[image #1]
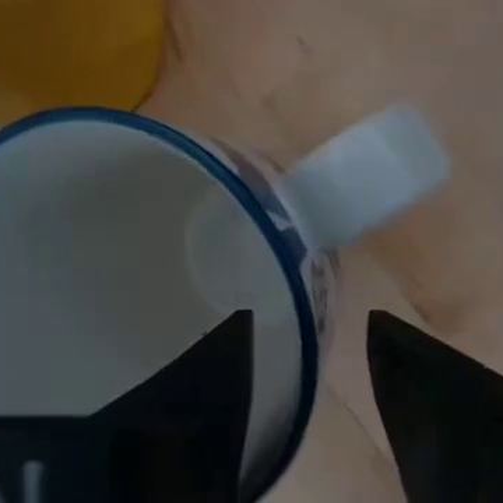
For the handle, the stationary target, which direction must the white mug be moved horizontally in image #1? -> Right.
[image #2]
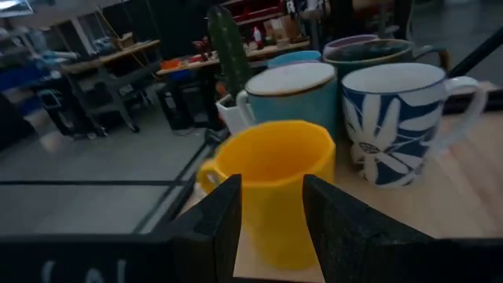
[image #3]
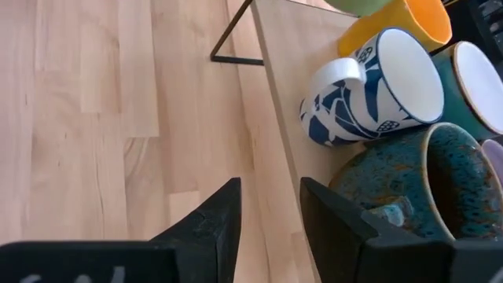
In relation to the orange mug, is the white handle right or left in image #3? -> Left.
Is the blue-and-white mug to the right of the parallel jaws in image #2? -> Yes.
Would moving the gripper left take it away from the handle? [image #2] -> Yes.
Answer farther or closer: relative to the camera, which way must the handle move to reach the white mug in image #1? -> Farther.
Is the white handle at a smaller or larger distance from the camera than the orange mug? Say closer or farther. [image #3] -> Closer.
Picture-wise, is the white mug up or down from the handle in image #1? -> Down.
